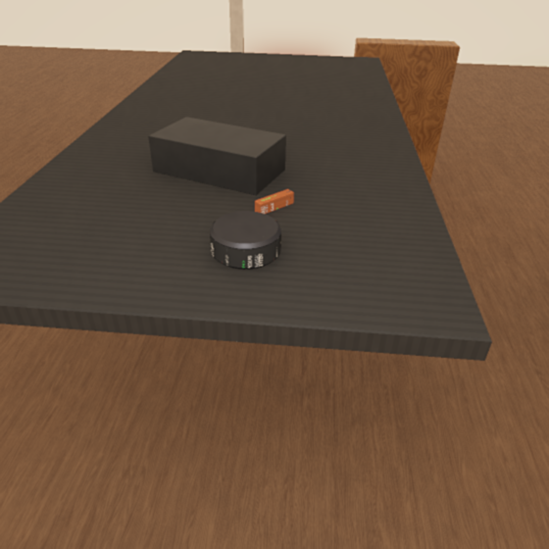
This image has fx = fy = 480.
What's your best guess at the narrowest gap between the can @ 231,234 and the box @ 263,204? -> Approx. 4.9 cm
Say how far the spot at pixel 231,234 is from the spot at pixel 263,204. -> Approx. 11.9 cm
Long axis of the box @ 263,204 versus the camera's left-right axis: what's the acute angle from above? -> Approx. 39°
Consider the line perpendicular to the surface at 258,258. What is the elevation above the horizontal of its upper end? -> Approx. 0°
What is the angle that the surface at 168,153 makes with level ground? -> Approx. 90°
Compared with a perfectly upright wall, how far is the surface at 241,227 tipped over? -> Approx. 90°
